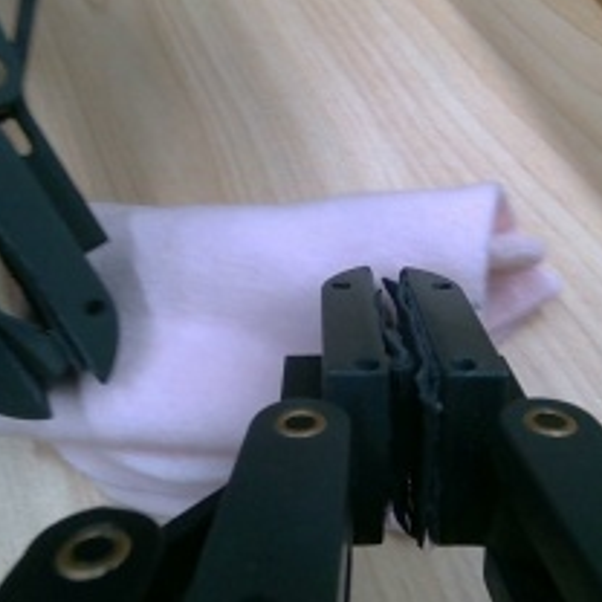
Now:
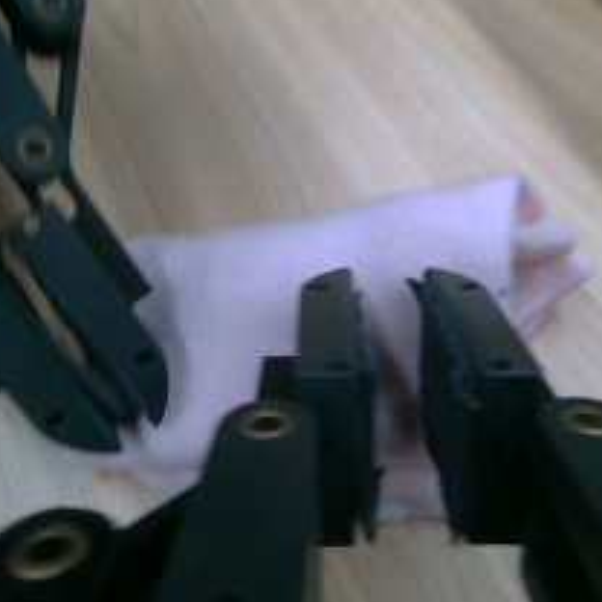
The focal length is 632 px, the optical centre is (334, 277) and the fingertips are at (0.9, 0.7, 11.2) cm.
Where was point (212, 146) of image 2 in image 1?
[177, 120]
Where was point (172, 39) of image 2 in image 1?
[141, 3]
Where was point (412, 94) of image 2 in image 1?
[389, 76]
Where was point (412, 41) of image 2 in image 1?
[393, 22]
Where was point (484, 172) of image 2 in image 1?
[460, 165]
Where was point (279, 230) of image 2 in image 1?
[249, 213]
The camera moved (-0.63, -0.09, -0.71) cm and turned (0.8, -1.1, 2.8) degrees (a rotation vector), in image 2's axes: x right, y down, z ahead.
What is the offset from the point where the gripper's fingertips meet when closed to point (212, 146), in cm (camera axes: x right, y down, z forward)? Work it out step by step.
Same point in image 1: (177, 120)
Lens distortion: small
Corrected for the turn = (177, 120) rotated by (-0.8, 1.1, -2.8) degrees = (183, 138)
Shift in x = 183 - 212 = -29 px
Pixels from centre = 183 - 334 = -151 px
Depth = (focal length * move right - pixels from centre * move ahead) / shift = (632 * (-0.63) - (-151) * (-0.71)) / (-29) = (-398.16 - 107.21) / (-29) = -505.37 / (-29) = 17.4 cm
Right of the camera = (x - centre x) * depth / focal length = (212 - 334) * 17.4 / 632 = -3.4 cm
Down from the camera = (y - centre y) * depth / focal length = (146 - 277) * 17.4 / 632 = -3.6 cm
From the fingertips = (right, down, depth) - fingertips = (-3.4, -3.6, 17.4) - (0.9, 0.7, 11.2) = (-4.3, -4.3, 6.2) cm
Would closing now pinch that exact spot? no
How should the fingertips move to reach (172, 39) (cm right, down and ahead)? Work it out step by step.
Same point in image 1: (141, 3)
Lens distortion: small
Corrected for the turn = (141, 3) rotated by (-0.8, 1.1, -2.8) degrees = (143, 24)
Shift in x = 143 - 172 = -29 px
Pixels from centre = 143 - 334 = -191 px
Depth = (focal length * move right - pixels from centre * move ahead) / shift = (632 * (-0.63) - (-191) * (-0.71)) / (-29) = (-398.16 - 135.61) / (-29) = -533.77 / (-29) = 18.4 cm
Right of the camera = (x - centre x) * depth / focal length = (172 - 334) * 18.4 / 632 = -4.7 cm
Down from the camera = (y - centre y) * depth / focal length = (39 - 277) * 18.4 / 632 = -6.9 cm
From the fingertips = (right, down, depth) - fingertips = (-4.7, -6.9, 18.4) - (0.9, 0.7, 11.2) = (-5.6, -7.6, 7.2) cm
Would closing now pinch that exact spot? no
